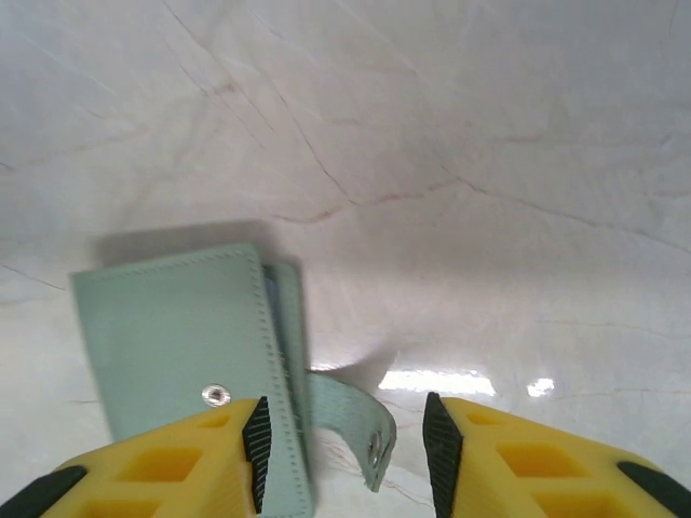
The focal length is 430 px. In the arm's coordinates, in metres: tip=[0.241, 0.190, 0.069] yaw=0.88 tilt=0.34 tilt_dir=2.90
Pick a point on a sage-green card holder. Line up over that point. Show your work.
Sage-green card holder: at (176, 326)
Going straight down, the gripper lands at: (371, 332)
Offset right in the image ~ -0.068 m
Offset up in the image ~ 0.004 m
Image right, in the arm's axes = (cos(yaw), sin(yaw)) = (cos(0.88), sin(0.88)) = (0.637, 0.771)
Image up, in the arm's axes = (-sin(yaw), cos(yaw)) = (-0.771, 0.637)
Move = offset right * image right + offset up * image up = -0.068 * (0.637, 0.771) + 0.004 * (-0.771, 0.637) = (-0.046, -0.050) m
New position = tip + move = (0.241, 0.190) + (-0.046, -0.050) = (0.195, 0.140) m
Distance to move = sqrt((-0.046)**2 + (-0.050)**2) = 0.068 m
Lined up before moving (within 0.02 m)? 0.068 >= 0.02, so no
